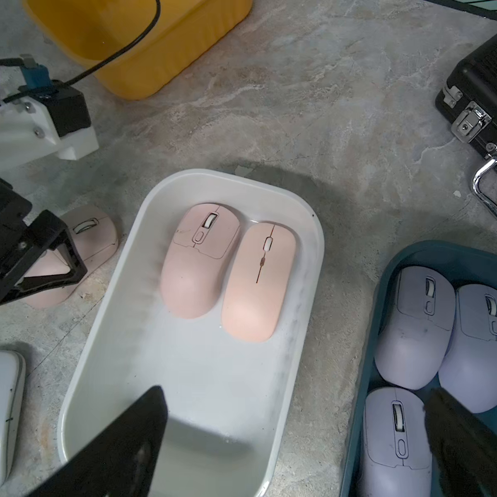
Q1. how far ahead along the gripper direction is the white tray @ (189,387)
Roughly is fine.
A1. 12cm.

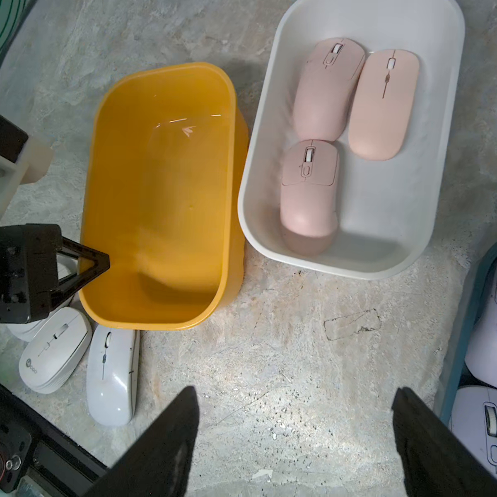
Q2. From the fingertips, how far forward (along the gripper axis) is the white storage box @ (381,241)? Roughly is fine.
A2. 19cm.

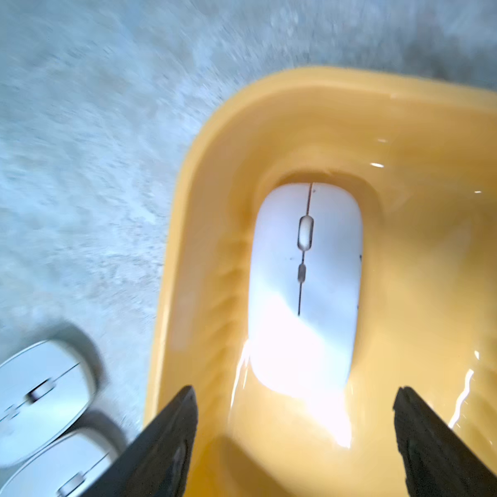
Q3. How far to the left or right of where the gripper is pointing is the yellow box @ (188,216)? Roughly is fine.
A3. 4cm left.

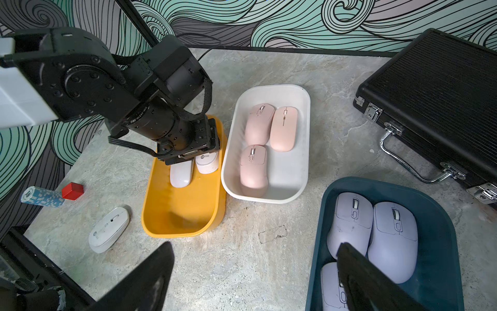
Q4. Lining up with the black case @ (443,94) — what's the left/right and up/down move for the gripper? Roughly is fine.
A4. 34cm right, 4cm up.

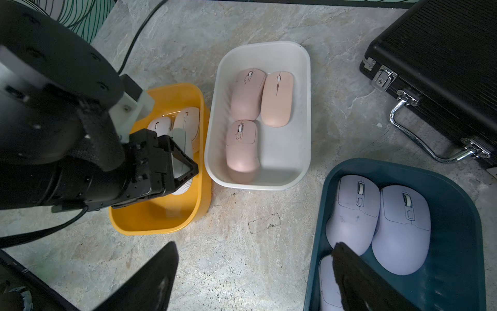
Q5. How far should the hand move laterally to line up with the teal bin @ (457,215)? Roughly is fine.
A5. 25cm right.

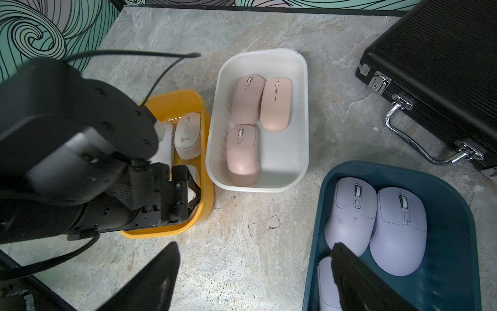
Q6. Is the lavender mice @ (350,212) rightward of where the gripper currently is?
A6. Yes.

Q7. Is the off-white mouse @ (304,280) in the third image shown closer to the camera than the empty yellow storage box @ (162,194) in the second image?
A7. Yes.

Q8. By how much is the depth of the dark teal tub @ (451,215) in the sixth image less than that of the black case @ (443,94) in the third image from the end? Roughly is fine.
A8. 9cm.

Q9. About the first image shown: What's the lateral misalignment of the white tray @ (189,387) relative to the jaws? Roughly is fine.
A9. 10cm left.

